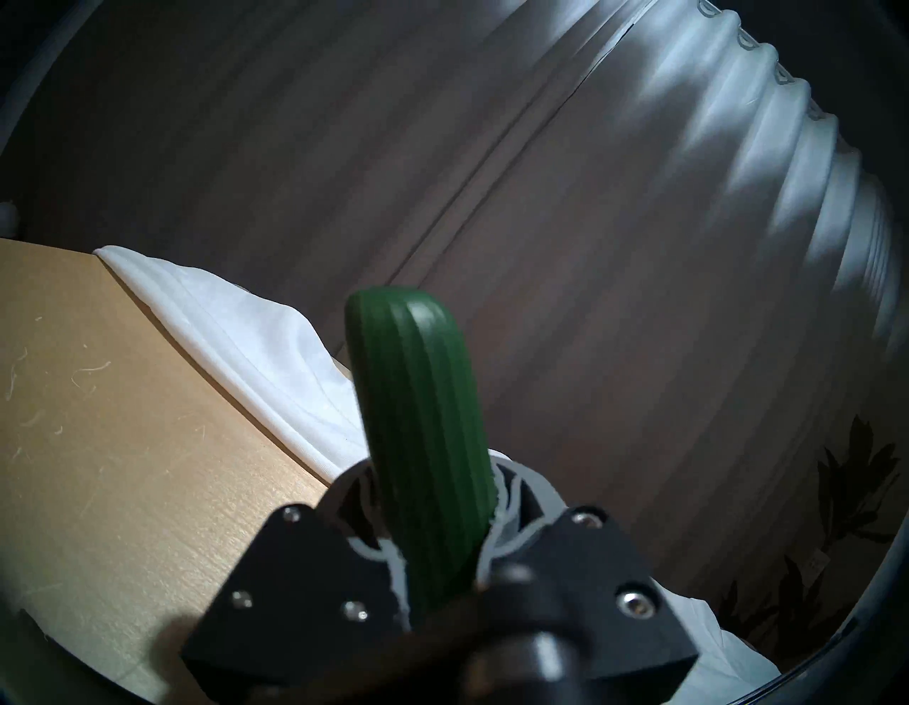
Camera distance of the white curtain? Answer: 106.7 cm.
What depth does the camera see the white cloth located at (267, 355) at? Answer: 30.4 cm.
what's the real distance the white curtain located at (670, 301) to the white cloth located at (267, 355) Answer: 118.0 cm.
